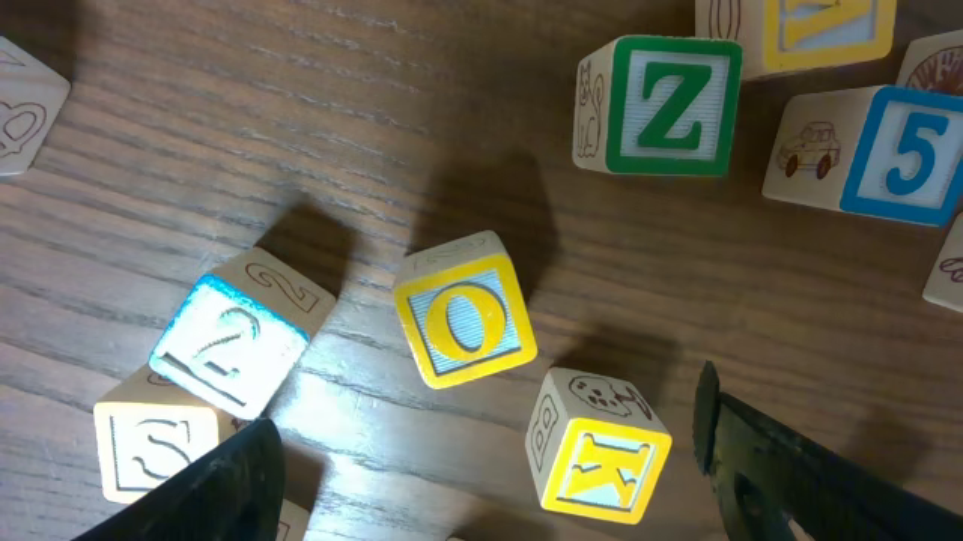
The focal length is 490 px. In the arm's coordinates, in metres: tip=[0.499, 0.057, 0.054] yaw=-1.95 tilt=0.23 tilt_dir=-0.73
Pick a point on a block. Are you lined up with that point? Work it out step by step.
Block: at (459, 302)
Spot straight below the gripper: (467, 378)
Gap right in the picture ≈ -0.001 m
Gap up in the picture ≈ 0.020 m
Picture right, in the arm's axes = (cos(yaw), sin(yaw)) = (cos(-1.95), sin(-1.95)) = (-0.370, -0.929)
Picture up, in the arm's axes = (-sin(yaw), cos(yaw)) = (0.929, -0.370)
Move = gap right · picture right + gap up · picture up = -0.001 · (-0.370, -0.929) + 0.020 · (0.929, -0.370) = (0.019, -0.006) m
New position = tip + move = (0.499, 0.057) + (0.019, -0.006) = (0.518, 0.051) m
Length of the move = √(0.019² + (-0.006)²) = 0.01992 m
Lined up (within 0.02 m)? 0.01992 < 0.02, so yes
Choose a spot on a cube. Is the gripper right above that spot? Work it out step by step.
Cube: at (656, 92)
Spot straight below the gripper: (467, 378)
Gap right in the picture ≈ 0.042 m
Gap up in the picture ≈ 0.070 m
Picture right, in the arm's axes = (cos(yaw), sin(yaw)) = (cos(-1.95), sin(-1.95)) = (-0.370, -0.929)
Picture up, in the arm's axes = (-sin(yaw), cos(yaw)) = (0.929, -0.370)
Move = gap right · picture right + gap up · picture up = 0.042 · (-0.370, -0.929) + 0.070 · (0.929, -0.370) = (0.049, -0.065) m
New position = tip + move = (0.499, 0.057) + (0.049, -0.065) = (0.548, -0.008) m
Length of the move = √(0.049² + (-0.065)²) = 0.081 m
Lined up (within 0.02 m)? 0.081 ≥ 0.02, so no
